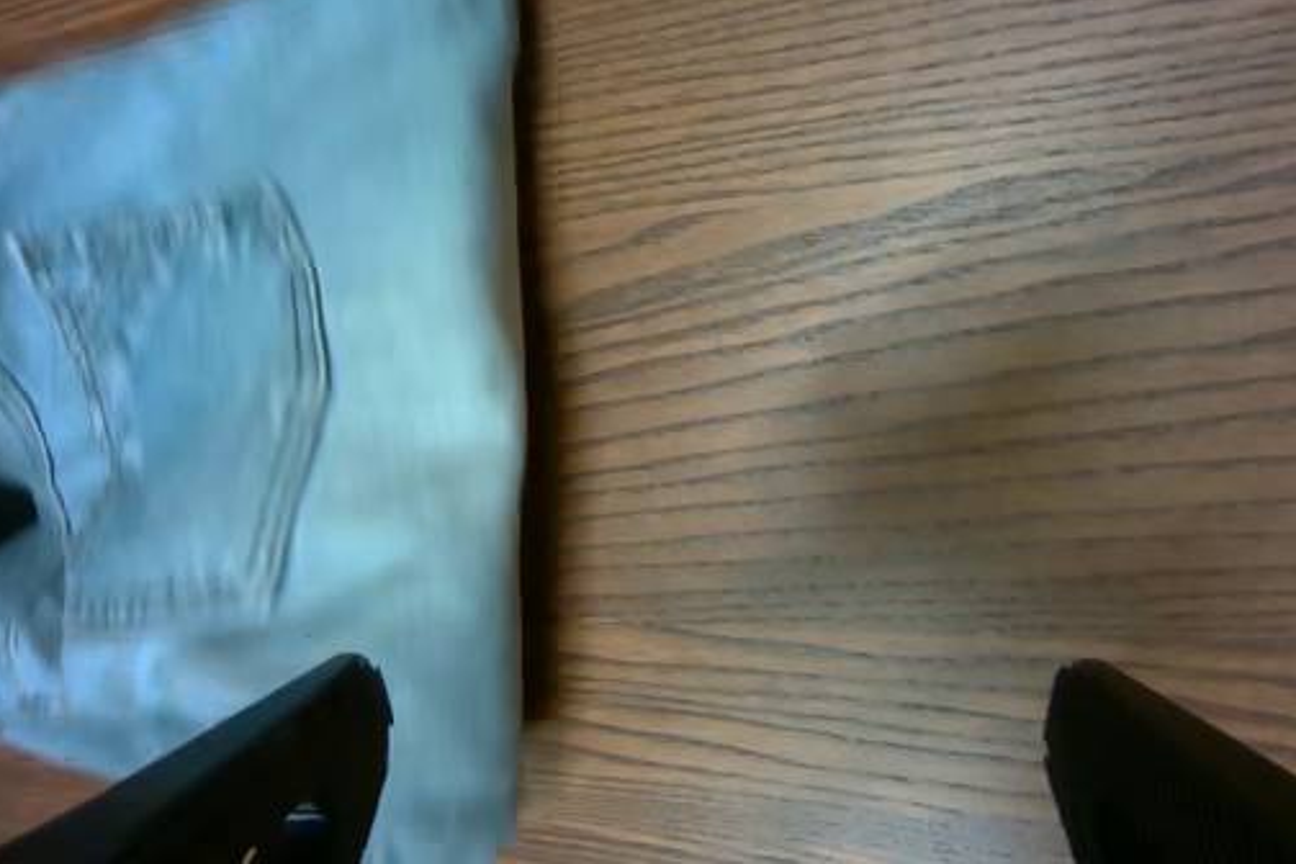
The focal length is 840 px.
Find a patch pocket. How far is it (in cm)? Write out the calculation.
Pixel: (176, 289)
Edges: (159, 215), (216, 617)
Span in the image = sqrt((216 - 159)**2 + (617 - 215)**2) = 406 px
True span ~ 13.3 cm
Distance from the camera = focal length * true span / span in the image = 840 * 13.3 / 406 = 27.5 cm
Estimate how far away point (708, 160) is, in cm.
23.1
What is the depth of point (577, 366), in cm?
25.0
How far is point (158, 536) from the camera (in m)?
0.277
